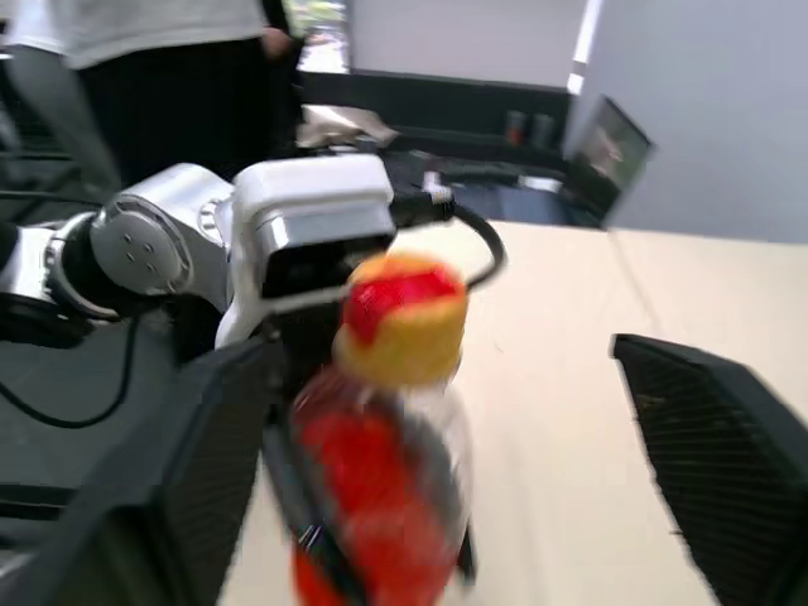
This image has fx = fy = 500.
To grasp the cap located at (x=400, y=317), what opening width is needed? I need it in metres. 0.029 metres
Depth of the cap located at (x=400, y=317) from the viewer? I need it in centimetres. 11.2 centimetres
